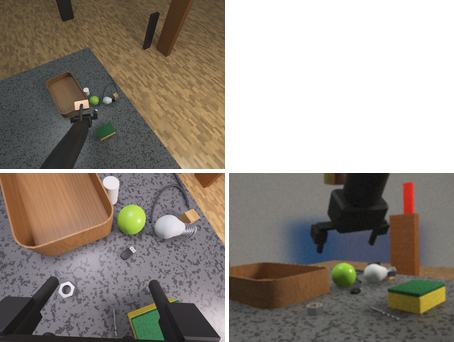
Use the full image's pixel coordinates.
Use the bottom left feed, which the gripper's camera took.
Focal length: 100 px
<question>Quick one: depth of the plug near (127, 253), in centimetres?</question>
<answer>21.0 centimetres</answer>
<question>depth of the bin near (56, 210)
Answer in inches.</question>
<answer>9.1 inches</answer>
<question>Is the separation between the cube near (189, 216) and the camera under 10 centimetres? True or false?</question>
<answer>False</answer>
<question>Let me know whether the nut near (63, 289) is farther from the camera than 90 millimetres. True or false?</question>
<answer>True</answer>
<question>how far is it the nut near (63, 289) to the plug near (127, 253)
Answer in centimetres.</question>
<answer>14.4 centimetres</answer>
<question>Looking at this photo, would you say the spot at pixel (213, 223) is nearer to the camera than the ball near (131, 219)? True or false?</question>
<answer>False</answer>
